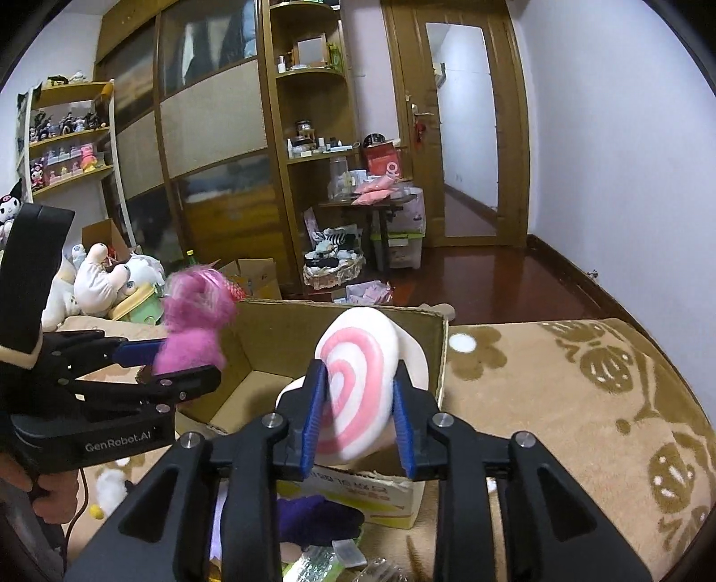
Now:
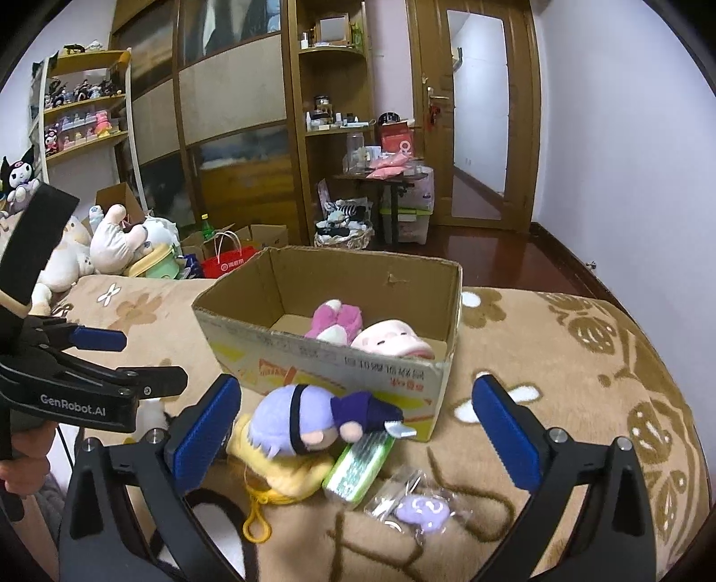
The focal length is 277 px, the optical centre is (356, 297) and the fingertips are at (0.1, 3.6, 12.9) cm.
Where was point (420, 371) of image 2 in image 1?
[381, 487]
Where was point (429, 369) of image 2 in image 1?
[393, 487]
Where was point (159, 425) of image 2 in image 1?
[117, 499]
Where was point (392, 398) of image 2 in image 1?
[352, 501]
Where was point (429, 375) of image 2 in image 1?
[393, 491]
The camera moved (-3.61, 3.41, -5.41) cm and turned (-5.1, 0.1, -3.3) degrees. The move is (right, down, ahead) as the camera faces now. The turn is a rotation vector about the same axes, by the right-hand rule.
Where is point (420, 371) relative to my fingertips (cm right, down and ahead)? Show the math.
In image 1: (381, 487)
Lens distortion: too large to triangulate
Depth ~ 17.4 cm
Right of the camera ~ 4.2 cm
Down from the camera ~ 4.9 cm
Offset = (right, down, depth) - fingertips = (4.2, 4.9, 17.4) - (0.1, 3.6, 12.9) = (4.1, 1.3, 4.5) cm
Between the fingers? no
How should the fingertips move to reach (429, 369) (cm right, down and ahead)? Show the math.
In image 1: (393, 487)
Lens distortion: too large to triangulate
Depth ~ 17.0 cm
Right of the camera ~ 4.7 cm
Down from the camera ~ 4.7 cm
Offset = (right, down, depth) - fingertips = (4.7, 4.7, 17.0) - (0.1, 3.6, 12.9) = (4.6, 1.1, 4.1) cm
Between the fingers? no
